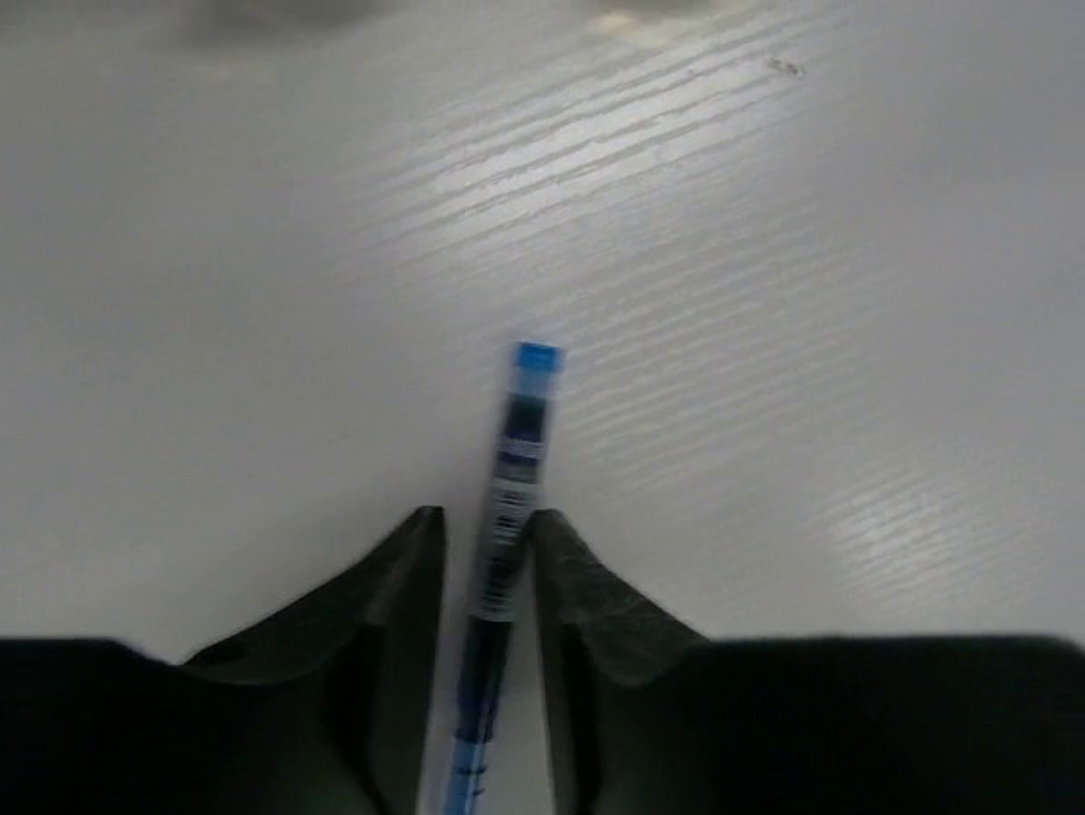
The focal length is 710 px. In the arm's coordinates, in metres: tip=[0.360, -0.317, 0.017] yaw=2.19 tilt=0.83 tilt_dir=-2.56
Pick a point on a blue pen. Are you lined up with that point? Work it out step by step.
Blue pen: at (513, 496)
Going straight down, the gripper lands at: (484, 519)
Error right in the picture ≈ 0.006 m
Error up in the picture ≈ 0.005 m
Picture right, in the arm's axes = (cos(yaw), sin(yaw)) = (cos(2.19), sin(2.19)) = (-0.580, 0.814)
Picture up, in the arm's axes = (-sin(yaw), cos(yaw)) = (-0.814, -0.580)
Move = error right · picture right + error up · picture up = 0.006 · (-0.580, 0.814) + 0.005 · (-0.814, -0.580) = (-0.008, 0.002) m
New position = tip + move = (0.360, -0.317) + (-0.008, 0.002) = (0.352, -0.315) m
Length of the move = √((-0.008)² + 0.002²) = 0.008 m
Lined up (within 0.02 m)? 0.008 < 0.02, so yes
